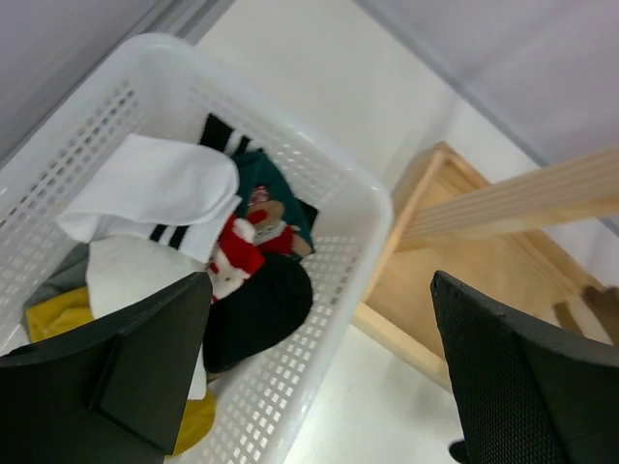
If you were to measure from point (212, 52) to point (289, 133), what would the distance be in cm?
17.4

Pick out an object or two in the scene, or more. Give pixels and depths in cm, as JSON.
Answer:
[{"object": "white perforated plastic basket", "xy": [372, 208], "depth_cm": 35.1}, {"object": "white sock", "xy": [155, 193], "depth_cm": 31.9}]

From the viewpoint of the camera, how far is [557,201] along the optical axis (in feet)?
0.805

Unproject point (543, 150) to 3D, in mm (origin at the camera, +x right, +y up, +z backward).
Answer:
(357, 129, -585)

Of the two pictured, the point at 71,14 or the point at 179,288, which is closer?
the point at 179,288

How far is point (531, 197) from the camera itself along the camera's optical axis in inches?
10.52

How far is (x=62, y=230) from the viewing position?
0.314 meters

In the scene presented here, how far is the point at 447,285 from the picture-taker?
131mm

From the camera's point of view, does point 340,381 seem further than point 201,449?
Yes

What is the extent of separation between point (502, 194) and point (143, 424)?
0.292 metres

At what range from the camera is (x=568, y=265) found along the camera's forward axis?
1.678 ft

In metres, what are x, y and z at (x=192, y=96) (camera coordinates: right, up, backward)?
(-0.107, 0.121, -0.332)

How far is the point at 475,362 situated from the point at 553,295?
532 mm

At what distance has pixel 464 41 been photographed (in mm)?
505

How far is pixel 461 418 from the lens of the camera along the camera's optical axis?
0.117 meters

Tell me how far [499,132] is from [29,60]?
0.576 m

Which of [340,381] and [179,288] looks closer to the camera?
[179,288]

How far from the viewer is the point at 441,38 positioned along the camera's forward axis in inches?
20.45
